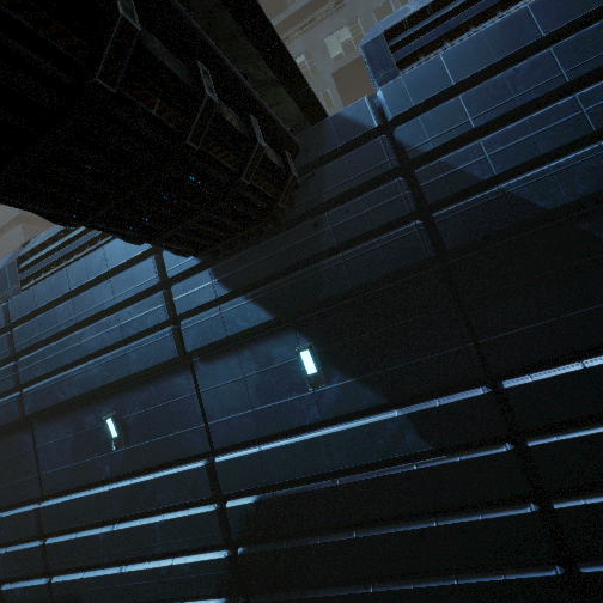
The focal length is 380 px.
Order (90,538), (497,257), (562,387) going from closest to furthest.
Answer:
(562,387) → (497,257) → (90,538)

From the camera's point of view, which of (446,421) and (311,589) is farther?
(311,589)

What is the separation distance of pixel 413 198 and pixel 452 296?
1972mm

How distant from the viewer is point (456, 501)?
21.5 feet

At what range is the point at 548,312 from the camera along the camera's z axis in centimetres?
641

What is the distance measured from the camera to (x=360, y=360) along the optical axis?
7535mm

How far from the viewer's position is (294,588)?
7.73 metres

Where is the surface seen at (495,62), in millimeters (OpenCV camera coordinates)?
(3422, -4208, 6762)

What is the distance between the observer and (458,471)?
656 cm

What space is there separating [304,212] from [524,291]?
433 centimetres

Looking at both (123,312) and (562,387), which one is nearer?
(562,387)

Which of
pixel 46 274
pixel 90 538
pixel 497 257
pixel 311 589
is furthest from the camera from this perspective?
pixel 46 274

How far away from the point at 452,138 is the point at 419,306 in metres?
3.11

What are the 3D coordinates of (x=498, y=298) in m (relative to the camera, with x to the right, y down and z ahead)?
(3.41, -0.05, 6.70)

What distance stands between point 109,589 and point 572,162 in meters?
13.3

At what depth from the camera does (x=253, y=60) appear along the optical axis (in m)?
6.23

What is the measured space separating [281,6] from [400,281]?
28.7 metres

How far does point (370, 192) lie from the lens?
24.7 ft

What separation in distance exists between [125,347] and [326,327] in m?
5.33

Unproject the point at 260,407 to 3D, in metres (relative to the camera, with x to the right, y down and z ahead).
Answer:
(-0.90, 2.29, 8.30)

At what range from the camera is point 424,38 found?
770 cm

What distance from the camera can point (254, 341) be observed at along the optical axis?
8.46 meters

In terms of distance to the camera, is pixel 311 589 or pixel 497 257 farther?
pixel 311 589
